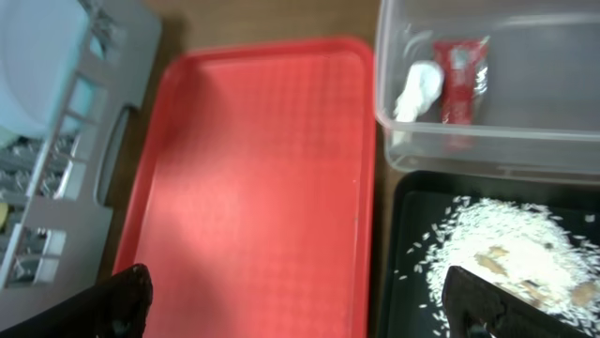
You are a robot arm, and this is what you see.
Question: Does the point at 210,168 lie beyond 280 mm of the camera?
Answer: Yes.

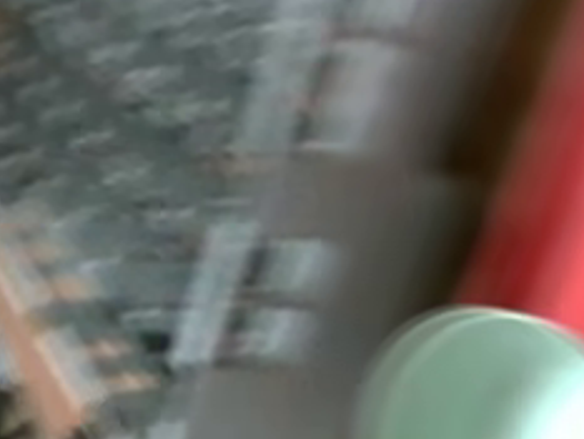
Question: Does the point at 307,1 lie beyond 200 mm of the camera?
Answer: Yes.

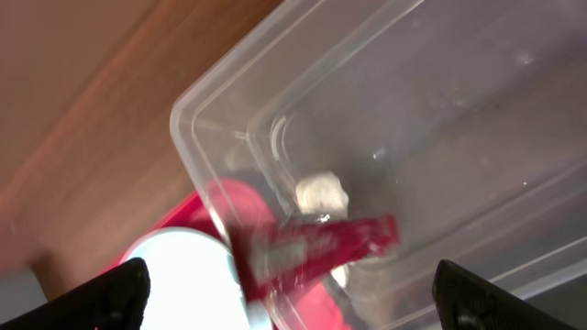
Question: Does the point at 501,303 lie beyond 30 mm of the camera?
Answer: Yes.

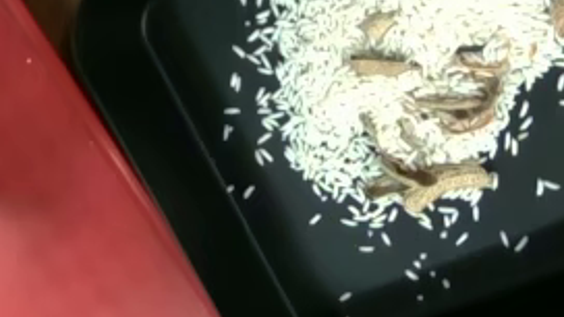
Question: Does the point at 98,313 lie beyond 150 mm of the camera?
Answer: Yes.

